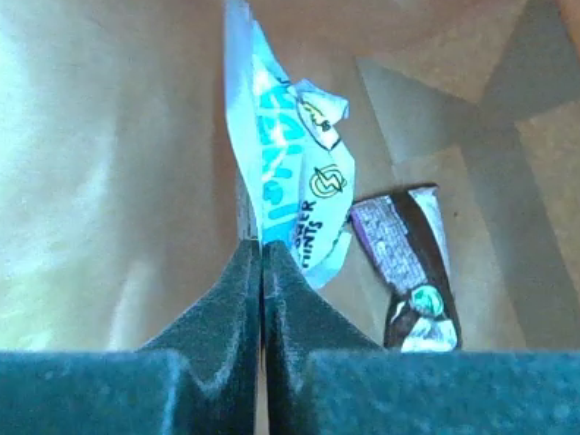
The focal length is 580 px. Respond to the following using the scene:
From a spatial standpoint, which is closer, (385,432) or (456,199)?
(385,432)

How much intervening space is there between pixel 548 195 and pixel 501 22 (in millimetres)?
98

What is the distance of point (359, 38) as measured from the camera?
31.2cm

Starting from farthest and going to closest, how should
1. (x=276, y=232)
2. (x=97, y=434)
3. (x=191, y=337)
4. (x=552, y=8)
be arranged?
(x=552, y=8) → (x=276, y=232) → (x=191, y=337) → (x=97, y=434)

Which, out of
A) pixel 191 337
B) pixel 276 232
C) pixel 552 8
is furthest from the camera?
pixel 552 8

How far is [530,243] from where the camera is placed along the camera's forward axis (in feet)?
1.050

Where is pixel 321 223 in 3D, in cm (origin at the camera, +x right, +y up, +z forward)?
(0.9, -0.2, 16.9)

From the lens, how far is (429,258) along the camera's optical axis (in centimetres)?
32.1

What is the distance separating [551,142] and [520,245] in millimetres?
58

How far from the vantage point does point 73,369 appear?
34 millimetres

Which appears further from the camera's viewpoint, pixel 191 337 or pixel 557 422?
pixel 191 337

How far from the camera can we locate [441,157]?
1.131ft

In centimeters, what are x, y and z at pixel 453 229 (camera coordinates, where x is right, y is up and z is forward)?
(9.6, -0.7, 34.3)

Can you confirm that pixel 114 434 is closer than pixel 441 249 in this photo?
Yes

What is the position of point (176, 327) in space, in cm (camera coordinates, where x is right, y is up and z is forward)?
(-1.8, -1.7, 9.0)

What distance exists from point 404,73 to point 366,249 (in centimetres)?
11.6

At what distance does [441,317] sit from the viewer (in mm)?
320

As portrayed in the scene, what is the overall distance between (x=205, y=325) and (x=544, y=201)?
271 mm

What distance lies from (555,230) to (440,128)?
0.282 ft

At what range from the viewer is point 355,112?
1.086 ft

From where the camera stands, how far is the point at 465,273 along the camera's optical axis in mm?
345

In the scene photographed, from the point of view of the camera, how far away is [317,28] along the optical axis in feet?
0.934

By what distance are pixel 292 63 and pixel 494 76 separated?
0.118 metres
